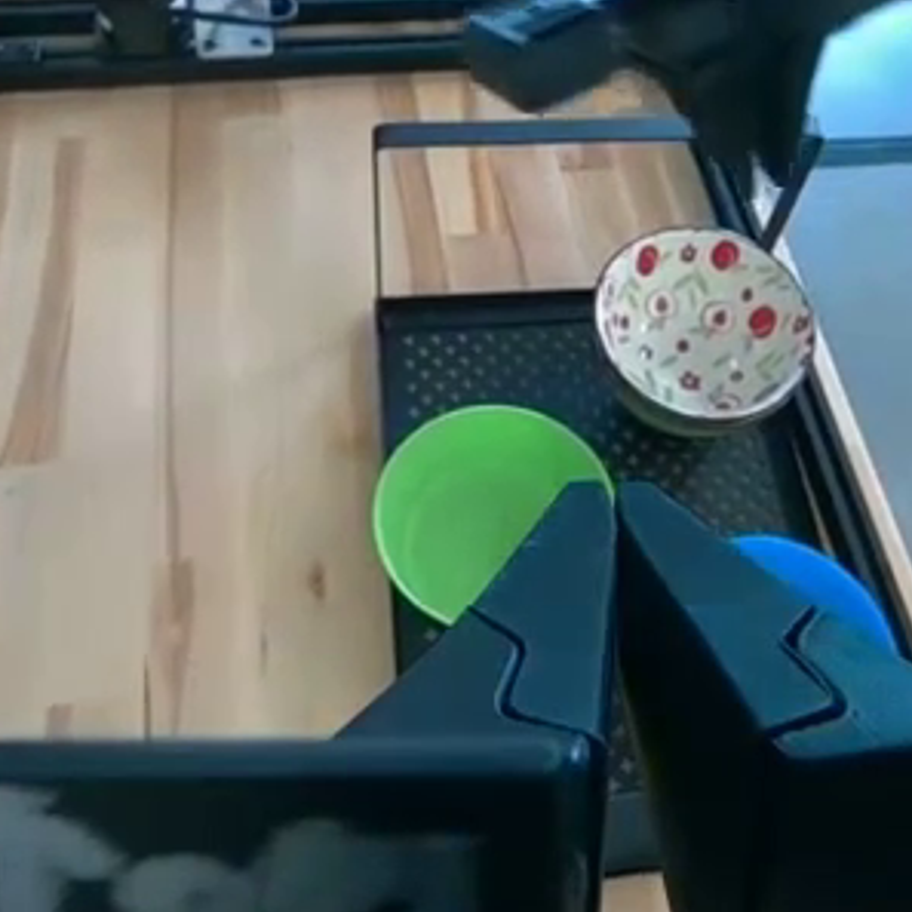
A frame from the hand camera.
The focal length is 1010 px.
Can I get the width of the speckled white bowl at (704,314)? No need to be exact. 11 centimeters
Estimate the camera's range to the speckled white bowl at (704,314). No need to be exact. 58 centimeters
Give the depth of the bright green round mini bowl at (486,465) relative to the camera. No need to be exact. 54 centimeters
